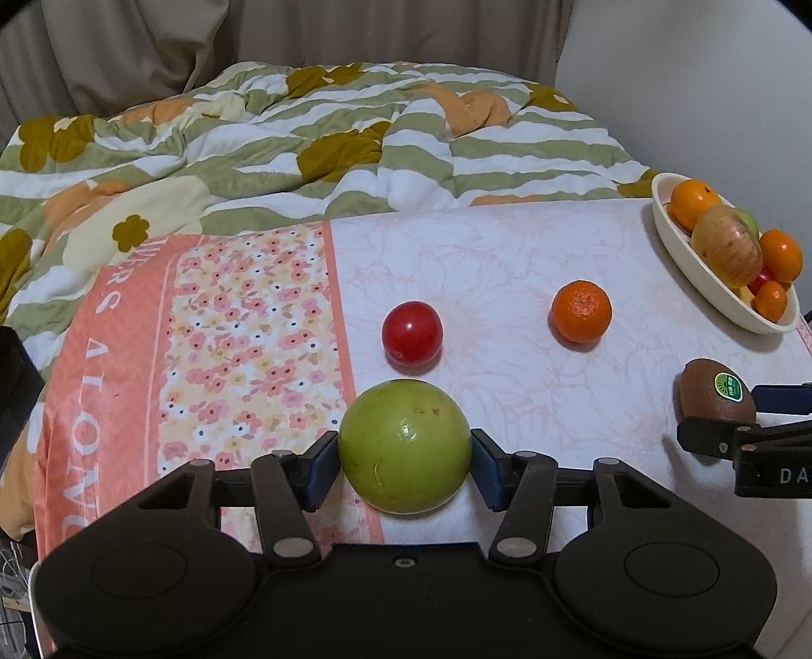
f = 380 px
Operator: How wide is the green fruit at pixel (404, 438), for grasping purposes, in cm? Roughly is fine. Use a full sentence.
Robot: The real width of the green fruit at pixel (404, 438) is roughly 5cm.
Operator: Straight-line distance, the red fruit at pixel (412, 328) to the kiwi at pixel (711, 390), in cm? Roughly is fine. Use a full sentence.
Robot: distance from the red fruit at pixel (412, 328) to the kiwi at pixel (711, 390) is roughly 17cm
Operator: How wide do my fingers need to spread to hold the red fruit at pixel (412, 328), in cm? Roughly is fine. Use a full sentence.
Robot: The real width of the red fruit at pixel (412, 328) is roughly 3cm.
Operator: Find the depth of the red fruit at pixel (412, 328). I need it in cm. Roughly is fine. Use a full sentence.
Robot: From the viewpoint of this photo, the red fruit at pixel (412, 328) is 18cm away.
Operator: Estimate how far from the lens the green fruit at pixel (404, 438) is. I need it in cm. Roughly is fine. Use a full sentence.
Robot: The z-distance from the camera to the green fruit at pixel (404, 438) is 12cm.
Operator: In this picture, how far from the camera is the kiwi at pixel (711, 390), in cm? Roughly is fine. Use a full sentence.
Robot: From the viewpoint of this photo, the kiwi at pixel (711, 390) is 16cm away.
